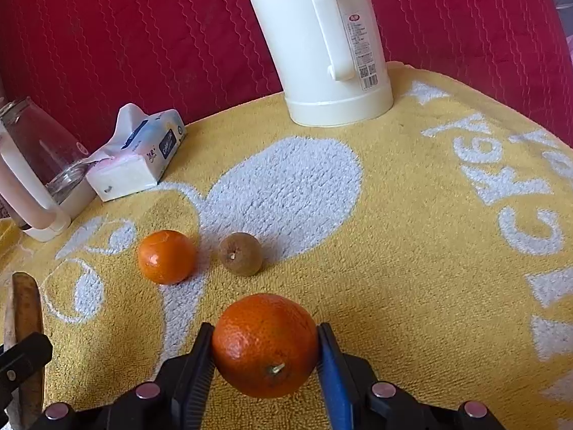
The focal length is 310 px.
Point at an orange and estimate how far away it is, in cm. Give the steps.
Pixel: (265, 337)
Endpoints: (211, 345), (317, 345)
Size in the image = 317 - 211 = 106 px
Real size ≈ 3.7 cm
Distance from the camera = focal length * real size / size in the image = 310 * 3.7 / 106 = 10.8 cm
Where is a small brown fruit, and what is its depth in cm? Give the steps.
Pixel: (239, 250)
Endpoints: (219, 254), (262, 254)
Size in the image = 262 - 219 = 43 px
Real size ≈ 2.6 cm
Distance from the camera = focal length * real size / size in the image = 310 * 2.6 / 43 = 18.7 cm
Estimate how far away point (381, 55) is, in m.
0.264
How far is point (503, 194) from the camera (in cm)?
15.9
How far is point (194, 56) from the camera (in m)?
0.619
